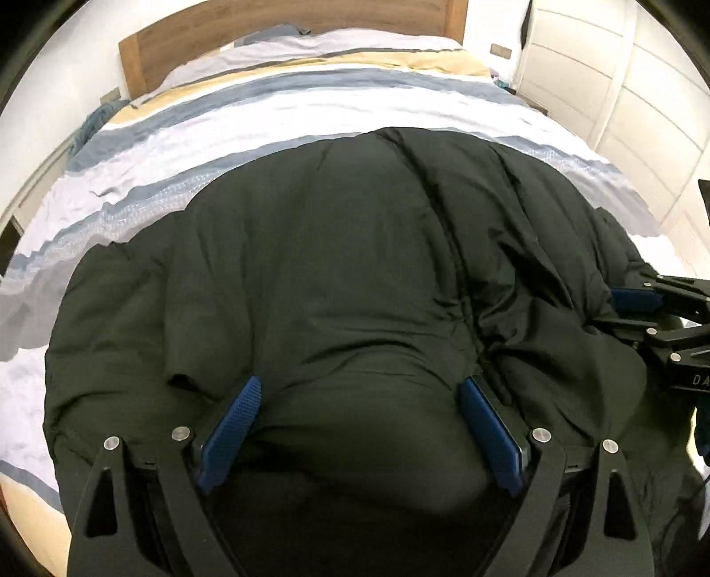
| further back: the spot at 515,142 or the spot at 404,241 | spot at 515,142 |
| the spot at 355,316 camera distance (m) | 0.125 |
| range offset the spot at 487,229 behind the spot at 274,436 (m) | 0.047 |
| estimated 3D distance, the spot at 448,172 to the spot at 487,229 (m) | 0.042 |
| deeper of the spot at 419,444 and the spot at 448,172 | spot at 448,172 |
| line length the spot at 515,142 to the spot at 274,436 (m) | 0.562 |
